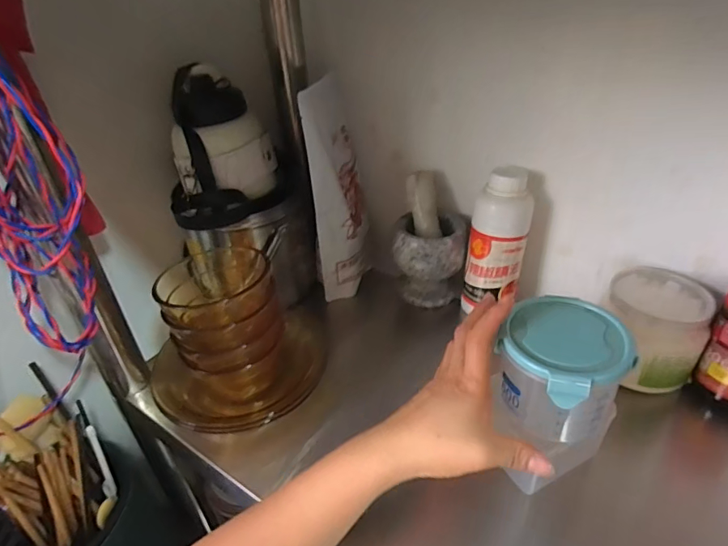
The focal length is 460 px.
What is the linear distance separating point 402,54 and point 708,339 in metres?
0.471

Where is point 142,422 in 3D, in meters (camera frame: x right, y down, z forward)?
(-0.263, 0.177, 0.557)

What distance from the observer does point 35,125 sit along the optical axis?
1.205 feet

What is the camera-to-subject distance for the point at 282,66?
0.574m

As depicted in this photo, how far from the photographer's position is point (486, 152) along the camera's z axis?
56.9 cm

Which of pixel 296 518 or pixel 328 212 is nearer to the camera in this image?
pixel 296 518

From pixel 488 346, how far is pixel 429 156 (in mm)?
331

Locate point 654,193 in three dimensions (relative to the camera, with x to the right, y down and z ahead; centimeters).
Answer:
(31.0, -8.5, 48.1)

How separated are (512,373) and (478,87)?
34.4 centimetres

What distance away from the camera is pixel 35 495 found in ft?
1.496

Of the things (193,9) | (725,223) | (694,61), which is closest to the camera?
(694,61)

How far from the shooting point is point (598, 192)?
513 millimetres

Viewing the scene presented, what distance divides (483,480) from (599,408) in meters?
0.213

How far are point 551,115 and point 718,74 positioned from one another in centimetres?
15.0

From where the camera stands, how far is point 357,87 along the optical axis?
636mm

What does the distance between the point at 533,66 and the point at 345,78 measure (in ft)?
0.840

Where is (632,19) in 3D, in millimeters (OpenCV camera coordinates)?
(249, -234, 420)

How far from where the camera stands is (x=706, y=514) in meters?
0.552

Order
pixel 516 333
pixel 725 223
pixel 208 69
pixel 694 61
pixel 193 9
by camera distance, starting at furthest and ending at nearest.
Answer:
1. pixel 193 9
2. pixel 208 69
3. pixel 725 223
4. pixel 694 61
5. pixel 516 333

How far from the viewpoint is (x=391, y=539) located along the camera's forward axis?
0.504 metres

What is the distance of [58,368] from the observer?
22.64 inches

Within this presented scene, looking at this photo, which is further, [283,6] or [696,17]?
[283,6]

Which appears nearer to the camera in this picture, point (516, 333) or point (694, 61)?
point (516, 333)
